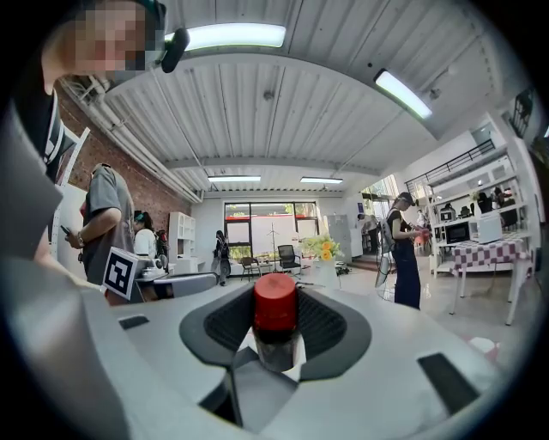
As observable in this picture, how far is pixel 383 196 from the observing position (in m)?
5.548

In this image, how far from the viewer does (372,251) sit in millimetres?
4412

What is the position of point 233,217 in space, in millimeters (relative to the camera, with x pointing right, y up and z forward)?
(-1413, -30, 4423)

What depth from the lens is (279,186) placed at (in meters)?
4.356

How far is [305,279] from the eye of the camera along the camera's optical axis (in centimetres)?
329.1

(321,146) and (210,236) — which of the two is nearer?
(321,146)

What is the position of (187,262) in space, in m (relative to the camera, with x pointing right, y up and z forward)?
(-2.095, -1.103, 2.696)

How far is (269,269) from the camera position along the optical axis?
4072 millimetres

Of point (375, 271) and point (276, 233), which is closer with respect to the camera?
point (375, 271)

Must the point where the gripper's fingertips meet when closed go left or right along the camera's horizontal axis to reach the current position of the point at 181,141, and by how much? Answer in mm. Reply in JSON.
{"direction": "left", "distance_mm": 1742}

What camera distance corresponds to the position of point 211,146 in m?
2.225

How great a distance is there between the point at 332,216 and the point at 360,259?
6.179 ft

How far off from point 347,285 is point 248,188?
13.328 feet

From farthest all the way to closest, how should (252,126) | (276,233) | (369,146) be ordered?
(276,233) > (369,146) > (252,126)

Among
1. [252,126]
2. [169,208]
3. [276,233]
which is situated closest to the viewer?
[252,126]

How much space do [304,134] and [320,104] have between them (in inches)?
26.26

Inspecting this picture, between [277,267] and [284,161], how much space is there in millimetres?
3222

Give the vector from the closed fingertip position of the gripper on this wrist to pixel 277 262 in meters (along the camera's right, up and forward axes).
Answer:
(0.126, -1.475, 4.088)

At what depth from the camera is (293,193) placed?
15.501 feet

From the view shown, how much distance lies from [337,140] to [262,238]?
3607 mm

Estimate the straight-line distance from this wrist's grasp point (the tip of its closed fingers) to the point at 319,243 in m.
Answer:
0.485

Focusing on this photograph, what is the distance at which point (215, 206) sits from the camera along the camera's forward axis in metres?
4.233

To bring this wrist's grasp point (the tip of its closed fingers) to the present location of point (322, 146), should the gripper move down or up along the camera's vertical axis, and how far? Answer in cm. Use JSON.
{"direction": "up", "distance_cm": 153.8}

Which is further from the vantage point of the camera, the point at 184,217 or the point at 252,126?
the point at 184,217

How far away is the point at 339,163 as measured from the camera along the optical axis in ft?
10.012

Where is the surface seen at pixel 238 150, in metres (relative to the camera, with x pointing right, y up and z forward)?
(-0.745, 1.373, 2.462)

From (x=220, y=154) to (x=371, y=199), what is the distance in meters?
6.637
